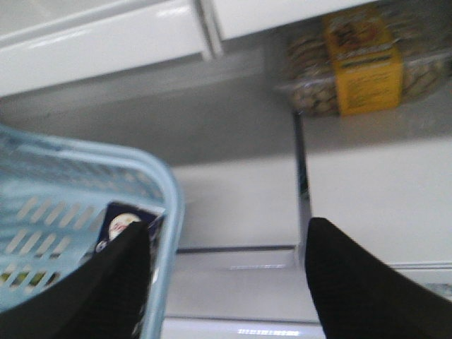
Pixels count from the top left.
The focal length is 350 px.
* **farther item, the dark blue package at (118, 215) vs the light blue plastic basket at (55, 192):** light blue plastic basket
